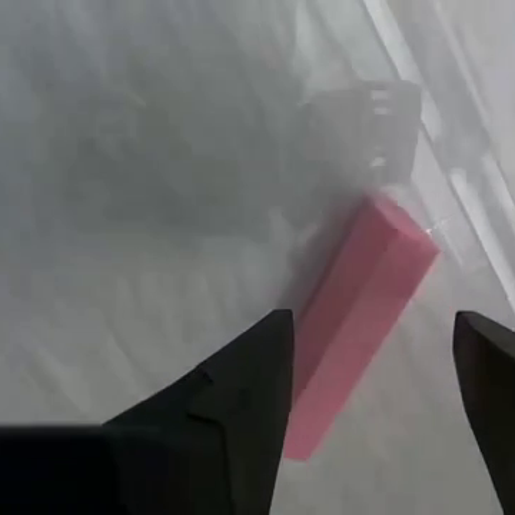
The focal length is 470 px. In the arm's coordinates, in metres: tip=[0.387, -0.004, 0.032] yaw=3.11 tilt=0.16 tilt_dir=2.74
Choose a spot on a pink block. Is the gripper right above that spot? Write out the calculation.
Pink block: at (378, 269)
Going straight down, the gripper lands at: (359, 305)
Offset right in the image ≈ 0.005 m
Offset up in the image ≈ 0.010 m
Image right, in the arm's axes = (cos(yaw), sin(yaw)) = (cos(3.11), sin(3.11)) = (-1.000, 0.032)
Image up, in the arm's axes = (-sin(yaw), cos(yaw)) = (-0.032, -1.000)
Move = offset right × image right + offset up × image up = 0.005 × (-1.000, 0.032) + 0.010 × (-0.032, -1.000) = (-0.005, -0.010) m
New position = tip + move = (0.387, -0.004) + (-0.005, -0.010) = (0.382, -0.014) m
Length of the move = √((-0.005)² + (-0.010)²) = 0.011 m
Lined up (within 0.02 m)? 0.011 < 0.02, so yes
